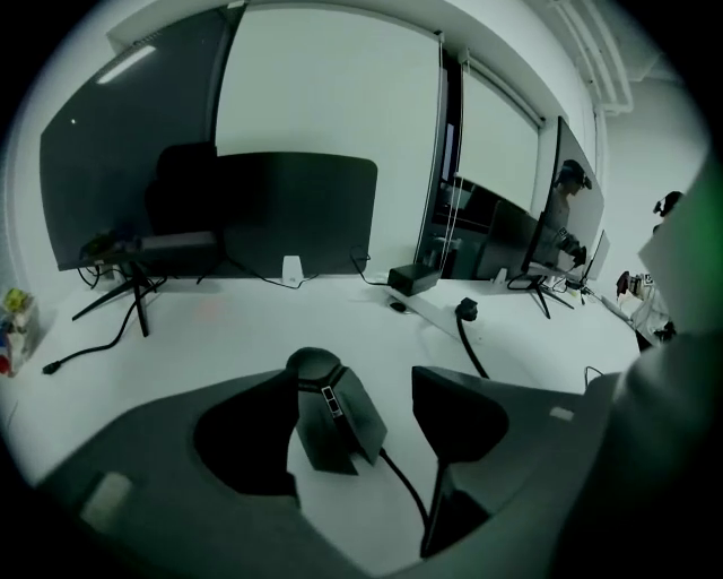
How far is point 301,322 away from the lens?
244 mm

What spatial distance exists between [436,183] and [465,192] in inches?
8.37

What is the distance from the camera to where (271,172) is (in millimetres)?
247

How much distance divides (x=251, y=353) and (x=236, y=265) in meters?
0.22

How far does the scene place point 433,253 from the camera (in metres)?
0.74

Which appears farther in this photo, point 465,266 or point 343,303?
point 465,266

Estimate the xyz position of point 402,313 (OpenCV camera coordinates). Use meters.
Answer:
(0.074, 0.046, 0.291)

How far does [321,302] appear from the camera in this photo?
0.981ft

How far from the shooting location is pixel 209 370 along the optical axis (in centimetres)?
14.4

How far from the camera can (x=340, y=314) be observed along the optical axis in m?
0.27

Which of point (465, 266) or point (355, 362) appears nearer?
point (355, 362)

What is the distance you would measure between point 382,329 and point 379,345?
0.03 m

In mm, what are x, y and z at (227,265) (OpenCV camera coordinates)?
(-280, -47, 306)

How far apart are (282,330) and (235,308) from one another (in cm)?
10.9

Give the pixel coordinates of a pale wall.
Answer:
(329, 102)

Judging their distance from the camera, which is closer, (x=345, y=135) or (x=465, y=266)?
(x=345, y=135)

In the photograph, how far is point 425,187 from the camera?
0.53 m

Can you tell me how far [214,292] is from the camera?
28.1 cm
